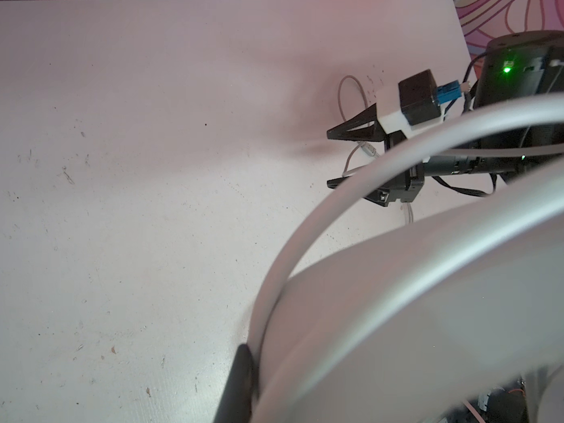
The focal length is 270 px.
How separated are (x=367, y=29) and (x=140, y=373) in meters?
0.633

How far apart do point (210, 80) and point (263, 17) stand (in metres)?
0.143

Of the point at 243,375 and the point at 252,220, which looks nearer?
the point at 243,375

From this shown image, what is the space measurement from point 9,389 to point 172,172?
27.8cm

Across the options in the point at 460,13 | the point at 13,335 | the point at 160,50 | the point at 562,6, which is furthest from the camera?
the point at 460,13

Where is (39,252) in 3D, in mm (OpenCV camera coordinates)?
(-273, 43, 280)

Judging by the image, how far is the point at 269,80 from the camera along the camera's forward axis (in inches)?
16.70

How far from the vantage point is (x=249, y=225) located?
0.387 m

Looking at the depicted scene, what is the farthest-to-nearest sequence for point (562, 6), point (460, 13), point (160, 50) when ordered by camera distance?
point (460, 13)
point (562, 6)
point (160, 50)

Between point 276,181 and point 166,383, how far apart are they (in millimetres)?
288

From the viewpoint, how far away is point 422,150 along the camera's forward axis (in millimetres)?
78

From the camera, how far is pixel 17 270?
271 mm

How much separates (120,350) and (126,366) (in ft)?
0.064

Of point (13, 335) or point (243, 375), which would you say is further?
point (13, 335)

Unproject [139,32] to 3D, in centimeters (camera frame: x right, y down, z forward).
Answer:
(-19.5, -22.7, 34.8)

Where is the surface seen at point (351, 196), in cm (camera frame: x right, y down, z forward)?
(2.0, -0.4, 8.3)

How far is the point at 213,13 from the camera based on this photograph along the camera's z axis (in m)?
0.396

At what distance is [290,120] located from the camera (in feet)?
1.420

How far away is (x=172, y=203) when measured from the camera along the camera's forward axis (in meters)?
0.345

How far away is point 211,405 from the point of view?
343mm

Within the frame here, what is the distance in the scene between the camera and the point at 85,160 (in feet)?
1.008

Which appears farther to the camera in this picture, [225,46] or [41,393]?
[225,46]

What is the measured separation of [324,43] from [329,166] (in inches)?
8.07
